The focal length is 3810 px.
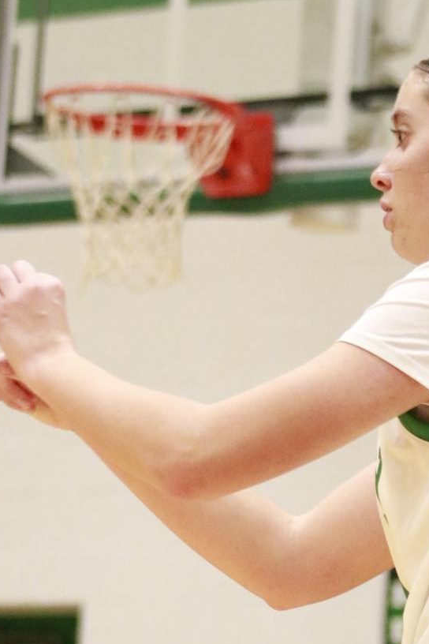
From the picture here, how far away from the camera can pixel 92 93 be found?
497 inches

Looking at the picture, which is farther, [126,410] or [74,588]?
[74,588]

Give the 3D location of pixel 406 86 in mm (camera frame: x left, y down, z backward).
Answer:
(-212, -260, -4221)

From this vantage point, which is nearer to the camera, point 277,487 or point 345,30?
point 345,30

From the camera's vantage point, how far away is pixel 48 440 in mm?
19086

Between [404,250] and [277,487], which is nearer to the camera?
[404,250]

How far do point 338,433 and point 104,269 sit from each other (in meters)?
9.51

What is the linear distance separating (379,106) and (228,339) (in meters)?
6.24

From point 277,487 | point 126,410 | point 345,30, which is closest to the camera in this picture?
point 126,410

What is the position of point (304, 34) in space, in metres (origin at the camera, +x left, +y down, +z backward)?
(-0.30, -0.96, -12.80)

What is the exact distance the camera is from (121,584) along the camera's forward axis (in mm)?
18537

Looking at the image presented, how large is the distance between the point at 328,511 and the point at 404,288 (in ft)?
2.58

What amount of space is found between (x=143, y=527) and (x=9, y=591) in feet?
2.87

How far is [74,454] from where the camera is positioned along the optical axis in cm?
1892

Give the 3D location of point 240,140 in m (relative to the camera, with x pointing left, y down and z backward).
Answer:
(-0.09, -0.59, -12.43)

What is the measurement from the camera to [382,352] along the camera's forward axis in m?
3.72

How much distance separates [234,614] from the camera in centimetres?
1798

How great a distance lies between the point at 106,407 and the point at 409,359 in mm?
371

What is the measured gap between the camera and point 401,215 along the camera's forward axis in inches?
165

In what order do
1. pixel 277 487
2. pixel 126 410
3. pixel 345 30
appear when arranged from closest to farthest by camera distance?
pixel 126 410
pixel 345 30
pixel 277 487

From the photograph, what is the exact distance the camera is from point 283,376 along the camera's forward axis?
368 cm

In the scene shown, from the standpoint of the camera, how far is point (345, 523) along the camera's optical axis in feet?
14.8

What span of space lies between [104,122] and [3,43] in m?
0.79
